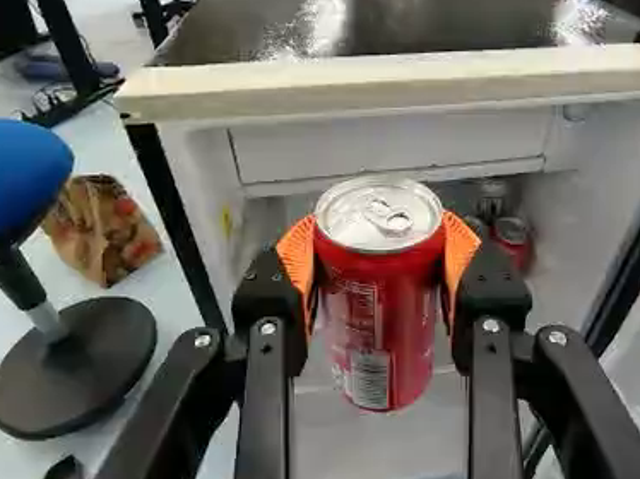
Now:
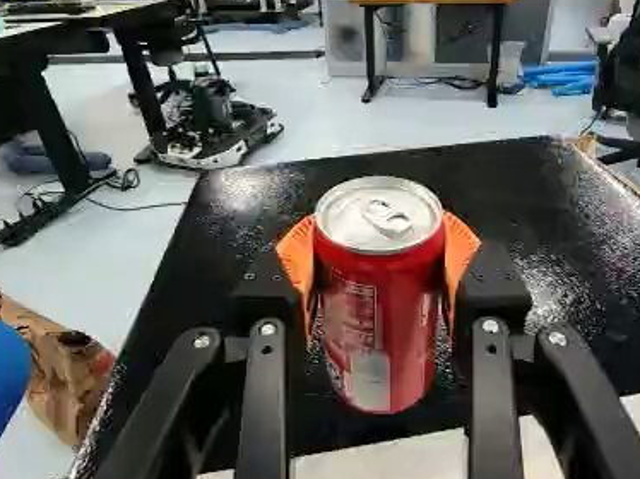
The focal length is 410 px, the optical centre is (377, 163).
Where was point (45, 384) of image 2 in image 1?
[74, 231]
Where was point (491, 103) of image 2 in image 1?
hidden
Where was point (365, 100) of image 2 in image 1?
hidden
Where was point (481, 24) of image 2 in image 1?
out of view
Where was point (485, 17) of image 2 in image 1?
out of view
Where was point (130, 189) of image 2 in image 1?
hidden
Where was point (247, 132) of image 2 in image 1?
hidden
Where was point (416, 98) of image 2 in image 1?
hidden
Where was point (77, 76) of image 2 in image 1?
out of view
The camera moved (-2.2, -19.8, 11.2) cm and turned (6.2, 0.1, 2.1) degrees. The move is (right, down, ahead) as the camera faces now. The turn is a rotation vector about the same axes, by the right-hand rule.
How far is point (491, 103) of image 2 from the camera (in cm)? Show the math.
In image 1: hidden, so can't triangulate
Depth ≈ 282.6 cm
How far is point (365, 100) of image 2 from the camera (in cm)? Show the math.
In image 1: hidden, so can't triangulate
Depth ≈ 297.6 cm
